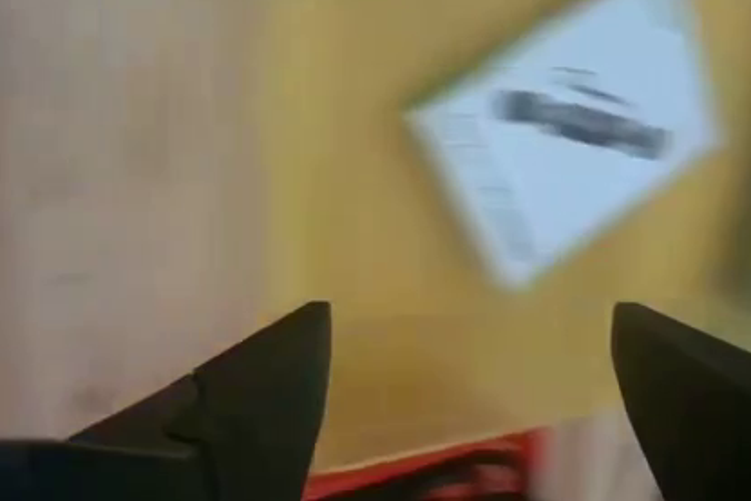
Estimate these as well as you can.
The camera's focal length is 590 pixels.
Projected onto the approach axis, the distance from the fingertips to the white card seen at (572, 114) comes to 12.3cm.
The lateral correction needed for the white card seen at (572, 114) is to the right.
